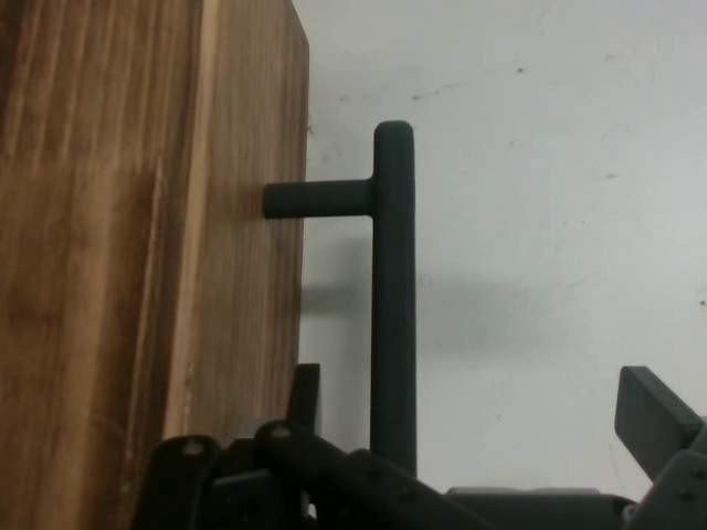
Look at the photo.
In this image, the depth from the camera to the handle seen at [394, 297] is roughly 225mm.
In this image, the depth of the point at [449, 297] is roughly 289mm.
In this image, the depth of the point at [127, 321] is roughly 167mm.
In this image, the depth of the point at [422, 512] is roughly 97mm.
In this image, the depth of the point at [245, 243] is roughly 228mm.
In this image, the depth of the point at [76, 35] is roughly 191mm.
